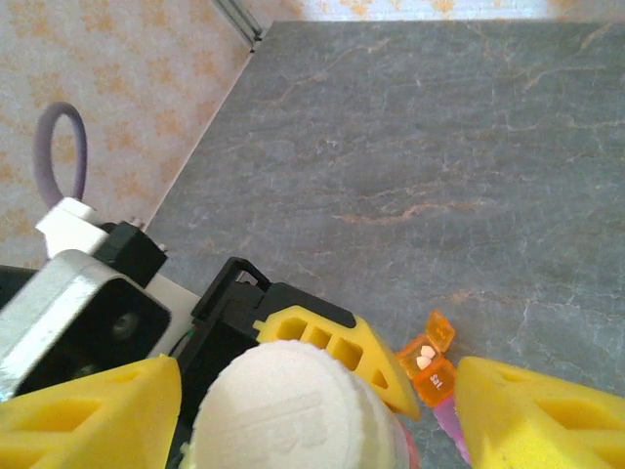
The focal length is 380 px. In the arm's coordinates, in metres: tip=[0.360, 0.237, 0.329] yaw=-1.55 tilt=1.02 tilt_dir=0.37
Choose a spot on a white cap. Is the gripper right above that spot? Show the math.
White cap: at (278, 415)
Going straight down, the gripper lands at: (318, 374)
Offset right in the picture ≈ -0.001 m
Offset up in the picture ≈ -0.010 m
Picture right, in the arm's axes = (cos(yaw), sin(yaw)) = (cos(-1.55), sin(-1.55)) = (0.021, -1.000)
Picture up, in the arm's axes = (-sin(yaw), cos(yaw)) = (1.000, 0.021)
Move = offset right * picture right + offset up * picture up = -0.001 * (0.021, -1.000) + (-0.010) * (1.000, 0.021) = (-0.010, 0.001) m
New position = tip + move = (0.360, 0.237) + (-0.010, 0.001) = (0.350, 0.238) m
Length of the move = sqrt((-0.010)^2 + 0.001^2) = 0.010 m
Lined up (within 0.02 m)? 0.010 < 0.02, so yes
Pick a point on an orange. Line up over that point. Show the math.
Orange: at (435, 376)
Going straight down, the gripper lands at: (318, 374)
Offset right in the picture ≈ -0.037 m (measured in the arm's xy plane; from this camera angle, the point appears right of the landing spot)
Offset up in the picture ≈ 0.030 m
Picture right, in the arm's axes = (cos(yaw), sin(yaw)) = (cos(-1.55), sin(-1.55)) = (0.021, -1.000)
Picture up, in the arm's axes = (-sin(yaw), cos(yaw)) = (1.000, 0.021)
Move = offset right * picture right + offset up * picture up = -0.037 * (0.021, -1.000) + 0.030 * (1.000, 0.021) = (0.029, 0.038) m
New position = tip + move = (0.360, 0.237) + (0.029, 0.038) = (0.389, 0.275) m
Length of the move = sqrt(0.029^2 + 0.038^2) = 0.048 m
Lined up to begin with (within 0.02 m)? 0.048 >= 0.02, so no
